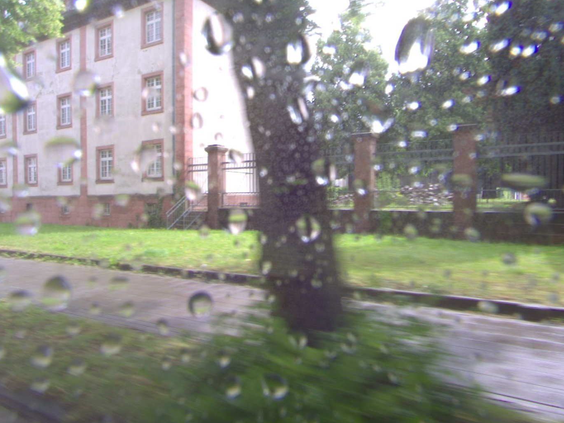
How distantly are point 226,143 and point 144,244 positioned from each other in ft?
39.1

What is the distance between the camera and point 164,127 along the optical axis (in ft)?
65.7

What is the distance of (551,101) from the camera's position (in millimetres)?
12097

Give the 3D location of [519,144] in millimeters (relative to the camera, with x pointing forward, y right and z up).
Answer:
(13291, 7565, 2072)

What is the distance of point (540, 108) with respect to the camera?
12.3 metres

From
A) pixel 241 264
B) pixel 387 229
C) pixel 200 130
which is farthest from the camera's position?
pixel 200 130

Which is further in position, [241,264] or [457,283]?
[241,264]

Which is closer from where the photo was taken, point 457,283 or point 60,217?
point 457,283

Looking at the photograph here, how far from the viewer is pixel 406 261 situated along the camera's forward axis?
25.4 ft

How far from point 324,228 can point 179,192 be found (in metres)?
17.9

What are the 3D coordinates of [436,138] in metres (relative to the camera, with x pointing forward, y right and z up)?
(27.16, 10.12, 4.62)

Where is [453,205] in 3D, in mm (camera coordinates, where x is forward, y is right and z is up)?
(13648, 5648, 198)

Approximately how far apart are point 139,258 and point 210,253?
5.15ft

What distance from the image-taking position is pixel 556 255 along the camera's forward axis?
9.21 m

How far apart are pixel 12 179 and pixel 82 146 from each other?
26.3 feet

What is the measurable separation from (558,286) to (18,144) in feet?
99.9

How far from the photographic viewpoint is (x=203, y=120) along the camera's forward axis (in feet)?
67.0

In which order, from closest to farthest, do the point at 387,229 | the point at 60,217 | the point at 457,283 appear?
1. the point at 457,283
2. the point at 387,229
3. the point at 60,217

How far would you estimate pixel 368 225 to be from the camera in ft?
48.5

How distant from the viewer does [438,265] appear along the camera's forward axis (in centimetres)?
737

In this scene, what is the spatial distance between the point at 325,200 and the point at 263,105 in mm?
675

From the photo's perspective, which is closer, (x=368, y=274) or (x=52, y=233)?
(x=368, y=274)

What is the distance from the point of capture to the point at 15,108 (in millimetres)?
26801
